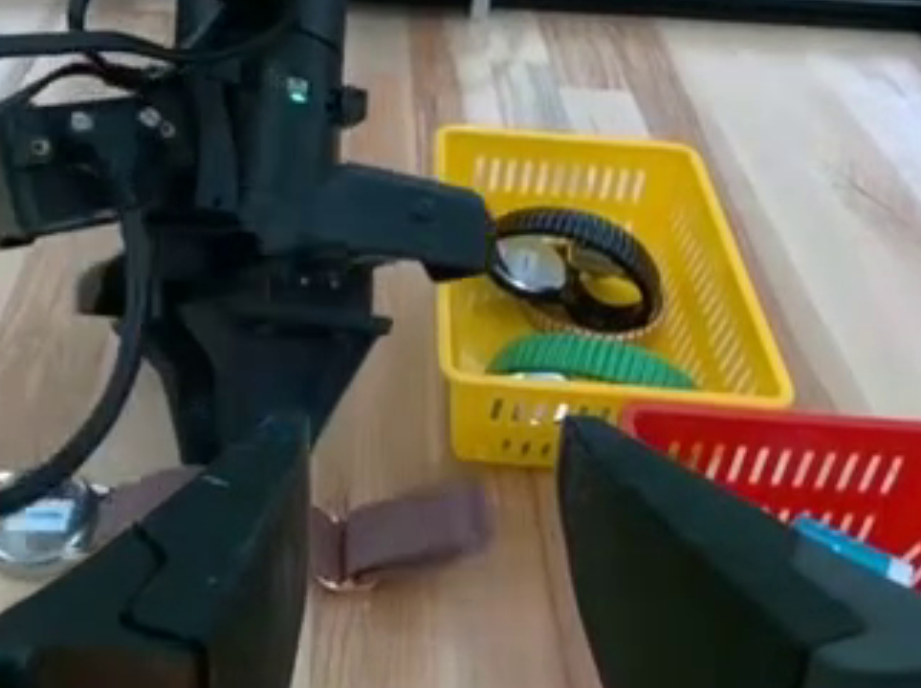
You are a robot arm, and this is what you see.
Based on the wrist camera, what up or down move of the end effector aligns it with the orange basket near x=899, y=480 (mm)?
down 101 millimetres
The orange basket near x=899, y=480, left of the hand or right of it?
right
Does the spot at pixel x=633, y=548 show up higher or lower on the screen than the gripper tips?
lower
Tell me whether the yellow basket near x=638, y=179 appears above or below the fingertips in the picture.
above
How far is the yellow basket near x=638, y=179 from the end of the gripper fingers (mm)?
approx. 325 millimetres
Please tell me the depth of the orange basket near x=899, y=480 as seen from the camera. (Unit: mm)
approx. 290 millimetres
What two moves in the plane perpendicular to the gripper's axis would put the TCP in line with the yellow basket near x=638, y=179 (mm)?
right 114 millimetres and down 40 millimetres
